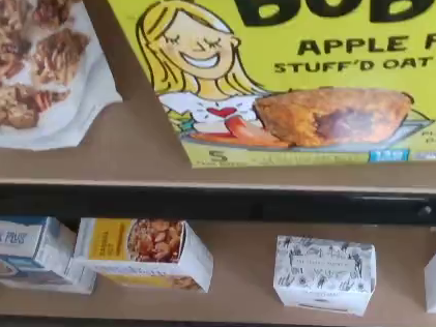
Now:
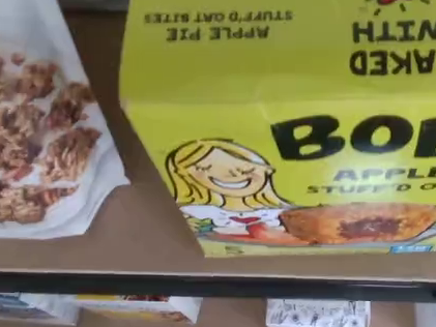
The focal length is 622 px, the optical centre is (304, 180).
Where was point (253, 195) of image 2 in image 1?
[224, 76]
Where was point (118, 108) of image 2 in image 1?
[112, 31]
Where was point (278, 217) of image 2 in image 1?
[252, 108]
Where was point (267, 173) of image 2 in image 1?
[233, 45]
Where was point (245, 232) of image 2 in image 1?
[225, 129]
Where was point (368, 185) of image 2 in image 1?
[332, 62]
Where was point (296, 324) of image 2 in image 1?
[303, 287]
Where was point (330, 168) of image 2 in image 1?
[292, 37]
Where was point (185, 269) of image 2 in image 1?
[173, 179]
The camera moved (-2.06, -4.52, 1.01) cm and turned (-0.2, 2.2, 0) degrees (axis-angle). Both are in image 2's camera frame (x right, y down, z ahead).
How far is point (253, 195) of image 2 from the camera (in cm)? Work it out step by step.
Match in image 1: (224, 76)
Lens distortion: small
Corrected for the turn = (224, 76) rotated by (0.2, -2.2, 0) degrees = (200, 73)
Shift in y = 73 − 195 = -122 px
Pixels from centre = 73 − 180 = -107 px
Depth = (focal length × move down − pixels from centre × move ahead) ÷ shift = (622 × (-4.52) − (-107) × 1.01) ÷ (-122) = (-2811.44 − (-108.07)) ÷ (-122) = -2703.37 ÷ (-122) = 22.2 cm
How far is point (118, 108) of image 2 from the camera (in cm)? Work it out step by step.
Match in image 1: (112, 31)
Lens distortion: small
Corrected for the turn = (112, 31) rotated by (0.2, -2.2, 0) degrees = (85, 27)
Shift in y = 27 − 108 = -81 px
Pixels from centre = 27 − 180 = -153 px
Depth = (focal length × move down − pixels from centre × move ahead) ÷ shift = (622 × (-4.52) − (-153) × 1.01) ÷ (-81) = (-2811.44 − (-154.53)) ÷ (-81) = -2656.91 ÷ (-81) = 32.8 cm
